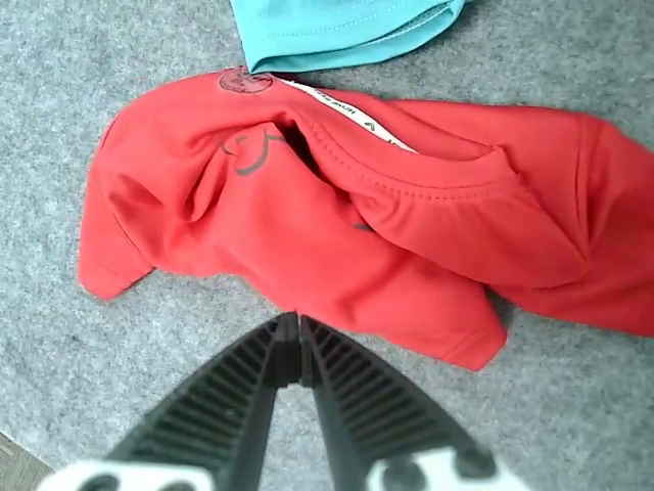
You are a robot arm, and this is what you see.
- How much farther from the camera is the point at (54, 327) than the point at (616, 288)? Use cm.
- 6.5 centimeters
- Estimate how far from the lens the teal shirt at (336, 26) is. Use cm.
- 21.2 centimeters
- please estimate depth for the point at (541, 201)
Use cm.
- 19.7 centimeters
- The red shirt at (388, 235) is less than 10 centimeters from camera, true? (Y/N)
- N
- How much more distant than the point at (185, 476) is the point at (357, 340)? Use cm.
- 16.3 centimeters
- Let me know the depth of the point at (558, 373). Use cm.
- 22.1 centimeters
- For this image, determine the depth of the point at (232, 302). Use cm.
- 24.9 centimeters
